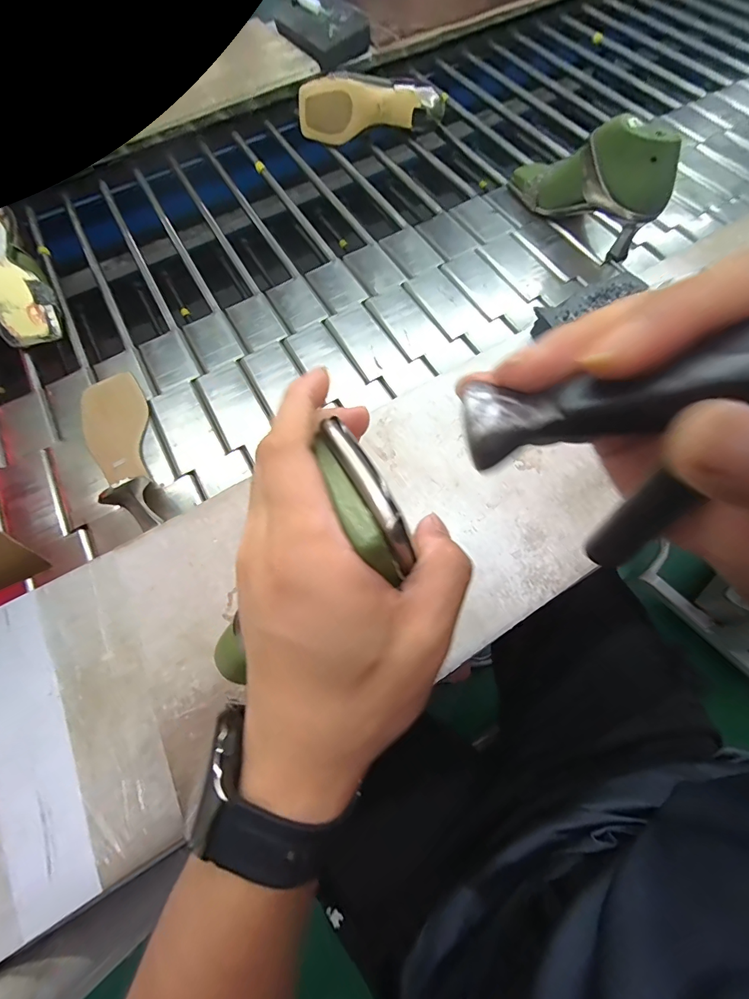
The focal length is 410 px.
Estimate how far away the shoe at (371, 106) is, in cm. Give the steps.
Edges: (300, 128), (447, 95)
Real size across the view ~ 25.3 cm
Apparent size = sqrt((447 - 300)**2 + (128 - 95)**2) = 151 px
Distance from the camera = focal length * real size / apparent size = 410 * 25.3 / 151 = 68.7 cm
